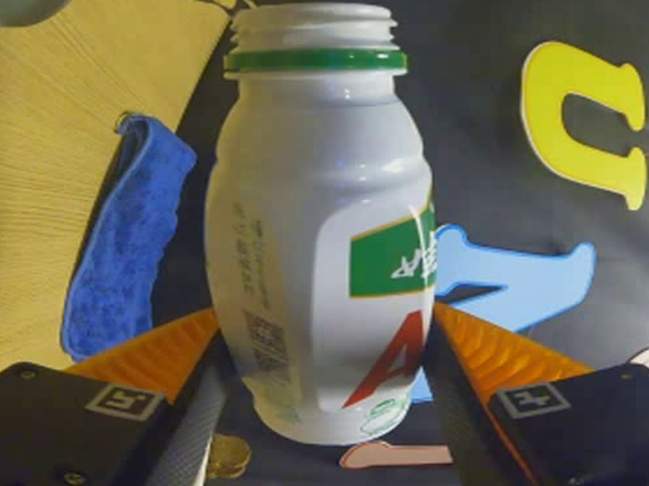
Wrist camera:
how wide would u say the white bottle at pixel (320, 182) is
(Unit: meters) 0.052
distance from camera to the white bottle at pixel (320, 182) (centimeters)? 8.2
